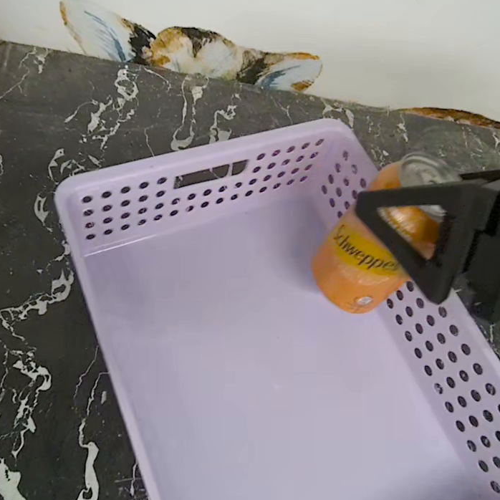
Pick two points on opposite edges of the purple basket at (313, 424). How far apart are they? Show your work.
Actual size ≈ 26.1 cm
Edges: (143, 472), (497, 359)
Size in the image = √((497 - 143)² + (472 - 359)²) = 372 px
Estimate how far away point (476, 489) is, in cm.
36.7
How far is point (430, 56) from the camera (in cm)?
53.6
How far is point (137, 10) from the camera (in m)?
0.508
